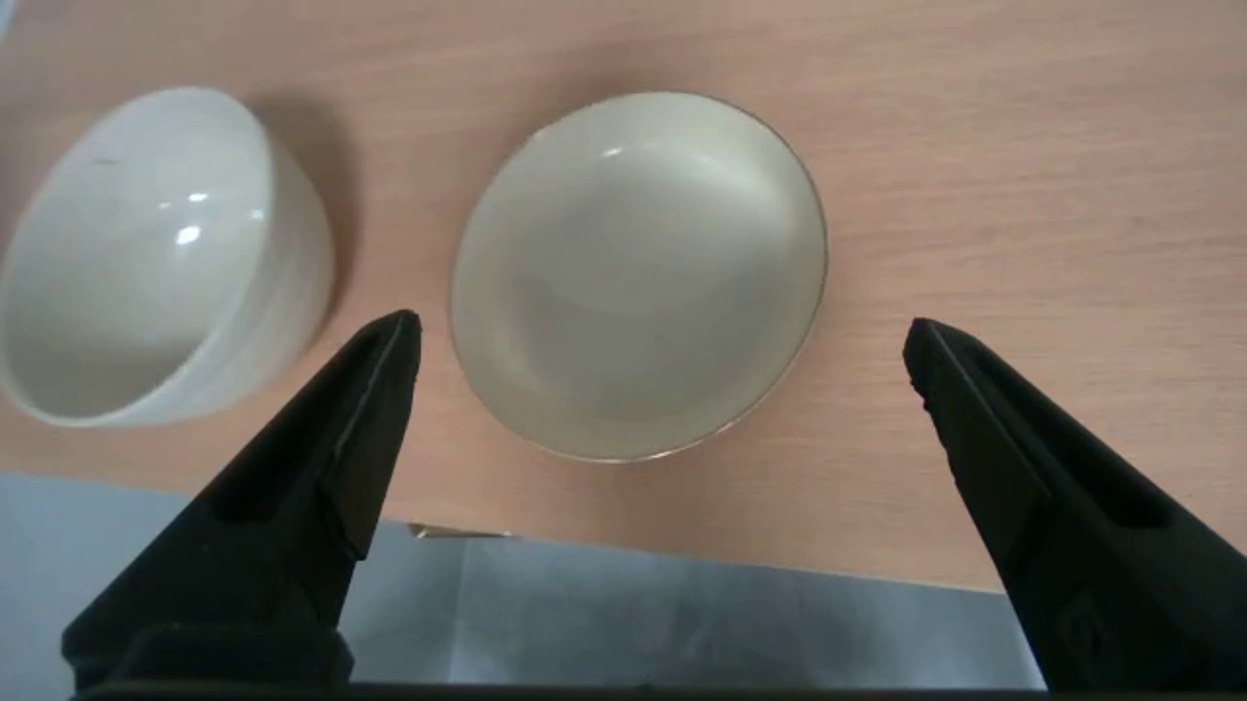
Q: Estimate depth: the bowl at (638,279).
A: about 25.8 cm
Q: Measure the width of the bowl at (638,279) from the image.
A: about 14.5 cm
